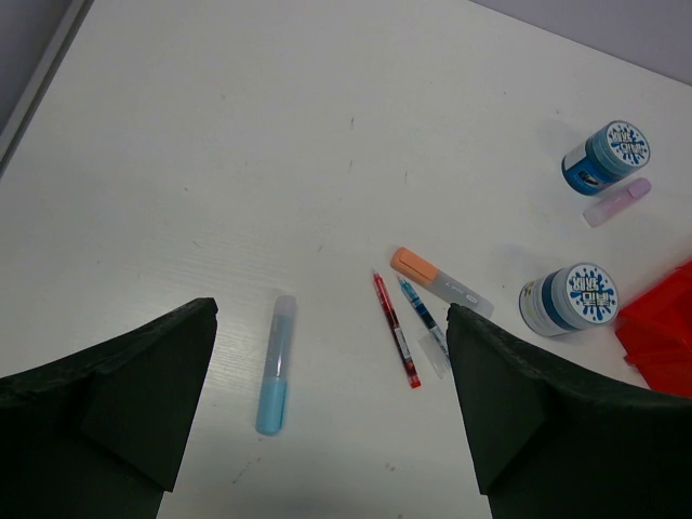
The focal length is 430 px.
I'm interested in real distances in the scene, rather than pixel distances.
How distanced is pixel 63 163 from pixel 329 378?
0.312 m

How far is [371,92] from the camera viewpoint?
1.637 feet

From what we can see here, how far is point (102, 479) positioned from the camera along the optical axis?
8.2 centimetres

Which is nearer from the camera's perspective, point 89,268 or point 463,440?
point 89,268

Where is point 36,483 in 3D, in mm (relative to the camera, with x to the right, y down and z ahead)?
(-49, 35, 67)

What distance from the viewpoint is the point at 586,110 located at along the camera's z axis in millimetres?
586

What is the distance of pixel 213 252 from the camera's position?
394mm

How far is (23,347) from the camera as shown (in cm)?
33.2

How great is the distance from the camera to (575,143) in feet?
1.838

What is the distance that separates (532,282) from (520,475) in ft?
1.333

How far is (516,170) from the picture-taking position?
0.519 meters

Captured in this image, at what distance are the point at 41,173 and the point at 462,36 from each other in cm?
52.3

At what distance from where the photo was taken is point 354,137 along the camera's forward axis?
472mm

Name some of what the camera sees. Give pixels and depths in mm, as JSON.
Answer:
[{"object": "blue pen", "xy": [422, 309], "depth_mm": 423}, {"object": "light blue marker", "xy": [273, 369], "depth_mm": 364}, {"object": "orange-tipped marker", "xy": [438, 281], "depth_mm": 430}, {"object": "red pen", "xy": [399, 342], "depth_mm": 405}]

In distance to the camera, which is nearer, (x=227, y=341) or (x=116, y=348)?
(x=116, y=348)

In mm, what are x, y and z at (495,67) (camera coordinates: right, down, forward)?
(202, -264, 567)

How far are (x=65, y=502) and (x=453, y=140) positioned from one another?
1.662ft

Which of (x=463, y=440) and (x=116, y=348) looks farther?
(x=463, y=440)
